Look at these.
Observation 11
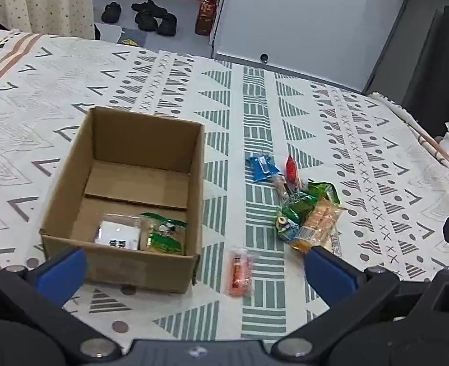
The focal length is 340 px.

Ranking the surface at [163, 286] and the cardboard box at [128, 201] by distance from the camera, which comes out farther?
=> The cardboard box at [128, 201], it's more distant.
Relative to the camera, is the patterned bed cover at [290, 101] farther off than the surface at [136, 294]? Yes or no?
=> Yes
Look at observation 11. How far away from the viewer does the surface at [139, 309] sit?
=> Estimated at 13.6 inches.
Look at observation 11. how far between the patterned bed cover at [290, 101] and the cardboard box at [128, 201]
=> The distance is about 18.4 inches.
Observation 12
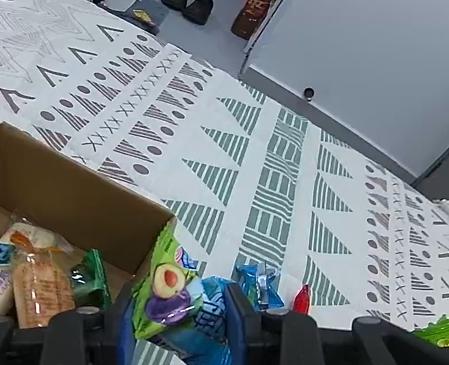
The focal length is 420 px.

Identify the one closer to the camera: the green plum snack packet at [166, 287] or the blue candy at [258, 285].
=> The green plum snack packet is closest.
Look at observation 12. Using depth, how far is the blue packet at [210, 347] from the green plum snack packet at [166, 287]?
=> They're about 1.0 inches apart.
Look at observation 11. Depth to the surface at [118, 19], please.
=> Somewhere near 75.4 inches.
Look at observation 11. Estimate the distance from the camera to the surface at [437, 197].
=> Roughly 23.2 inches.
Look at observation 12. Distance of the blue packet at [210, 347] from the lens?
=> 5.3 inches or so.
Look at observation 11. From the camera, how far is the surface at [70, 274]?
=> About 4.5 inches from the camera.
